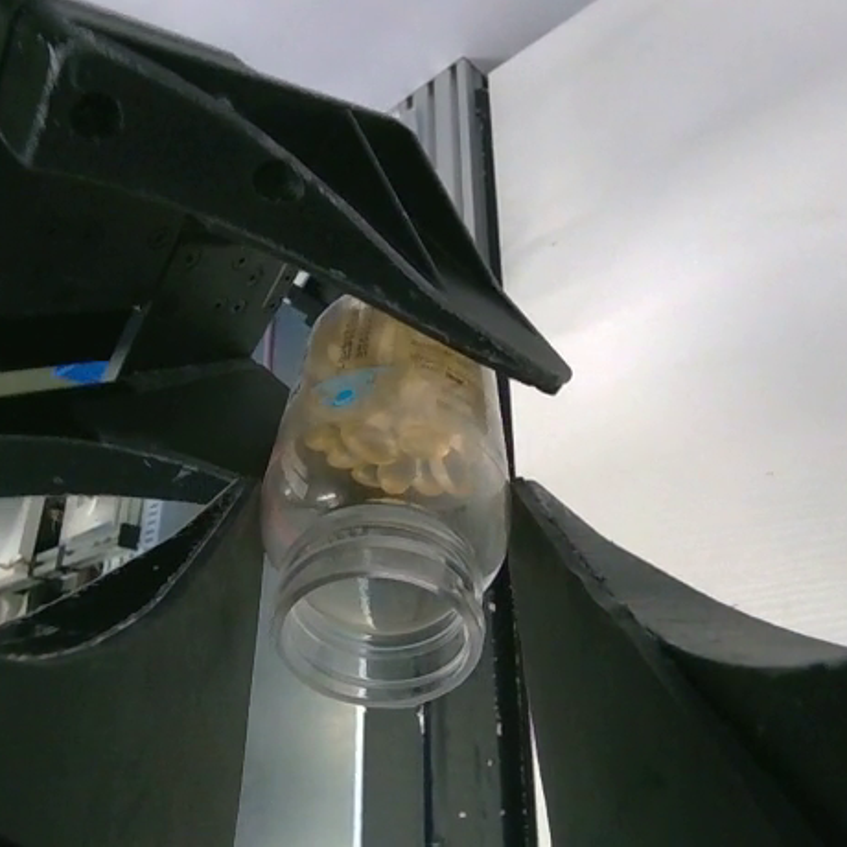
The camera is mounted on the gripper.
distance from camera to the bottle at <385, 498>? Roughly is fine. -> 12 cm
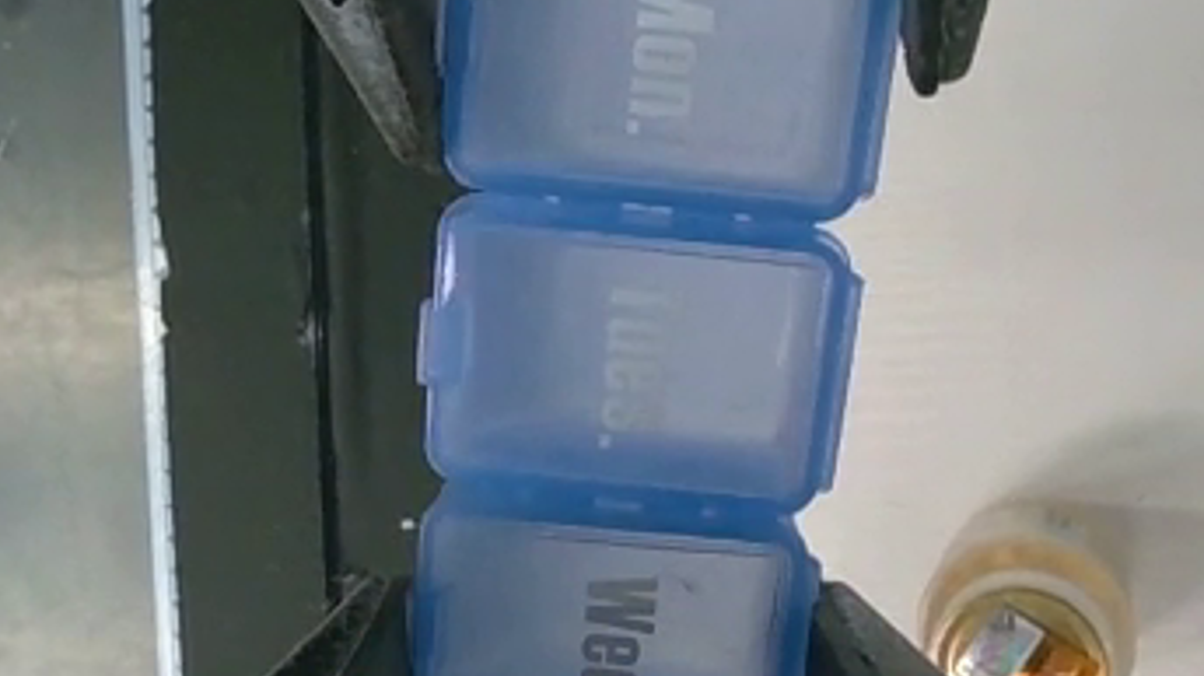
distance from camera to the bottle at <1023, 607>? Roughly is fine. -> 29 cm
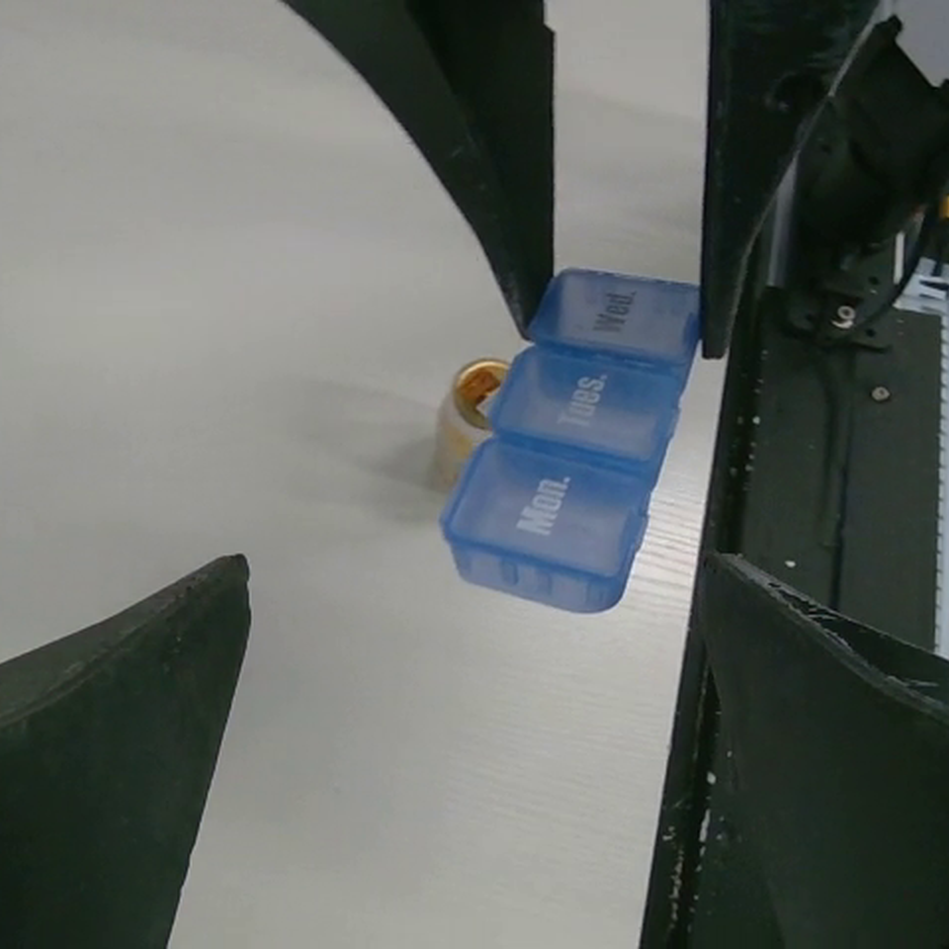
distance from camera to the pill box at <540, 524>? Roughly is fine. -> 17 cm
